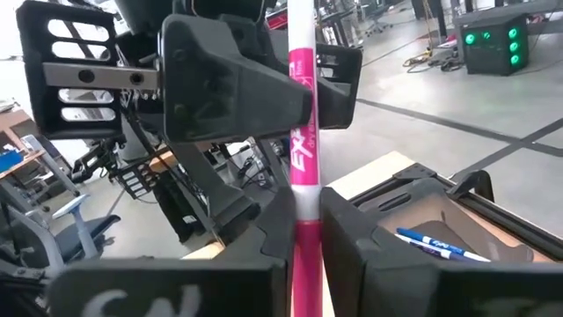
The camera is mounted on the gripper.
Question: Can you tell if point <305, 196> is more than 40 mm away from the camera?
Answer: yes

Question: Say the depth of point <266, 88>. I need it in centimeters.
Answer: 11.0 cm

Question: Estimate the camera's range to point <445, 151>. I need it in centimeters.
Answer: 214.3 cm

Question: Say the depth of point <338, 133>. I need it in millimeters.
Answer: 3264 mm

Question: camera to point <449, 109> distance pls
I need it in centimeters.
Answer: 269.5 cm

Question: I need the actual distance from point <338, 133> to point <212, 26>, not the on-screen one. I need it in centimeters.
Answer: 321.3 cm

